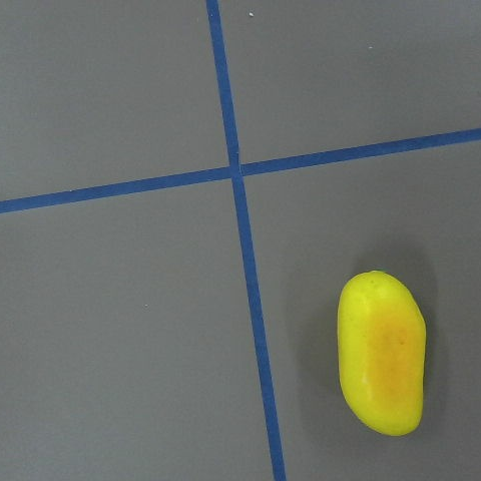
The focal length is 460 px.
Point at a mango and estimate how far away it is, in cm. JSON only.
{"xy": [381, 321], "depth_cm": 32.6}
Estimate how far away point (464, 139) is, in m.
0.381
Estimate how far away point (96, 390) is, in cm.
38.8
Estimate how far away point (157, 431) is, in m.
0.386
